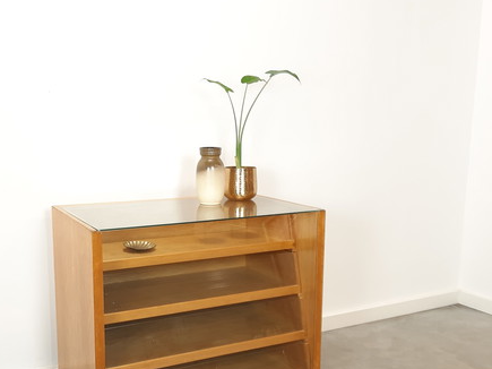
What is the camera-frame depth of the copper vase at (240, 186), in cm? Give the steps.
Edges: (241, 166), (241, 202)
Actual size across the line of sight: about 15.8 cm
Size in pixels = 202 - 166 = 36 px
Focal length: about 570 px
Distance from the camera = focal length * actual size / size in pixels = 570 * 15.8 / 36 = 250.2 cm
